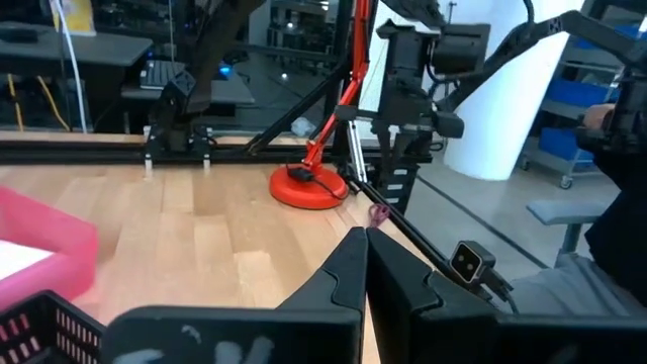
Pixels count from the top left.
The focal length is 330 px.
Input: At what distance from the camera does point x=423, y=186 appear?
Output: 307.3 centimetres.
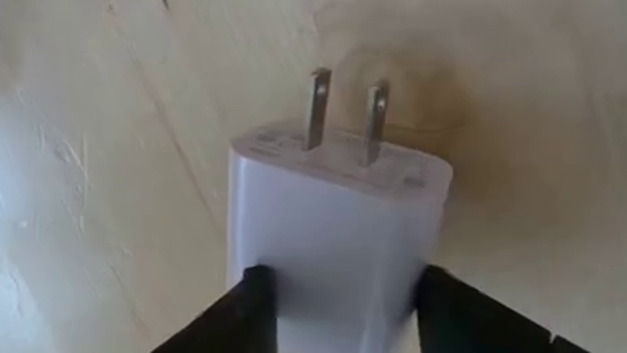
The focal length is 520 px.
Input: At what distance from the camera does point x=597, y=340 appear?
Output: 10.7 centimetres.
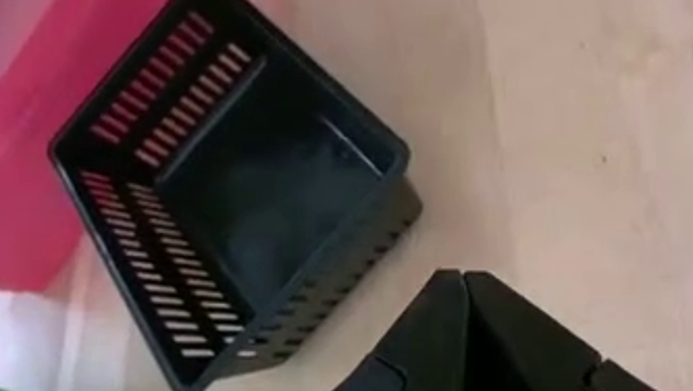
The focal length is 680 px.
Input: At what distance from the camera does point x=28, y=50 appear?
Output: 46.2 centimetres.
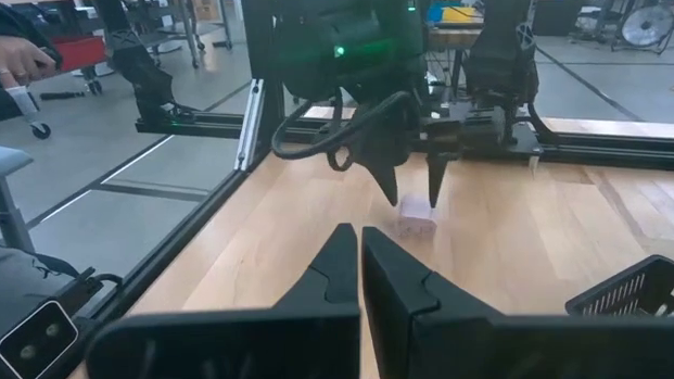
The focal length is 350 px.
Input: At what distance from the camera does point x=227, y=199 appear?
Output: 47.2 centimetres.
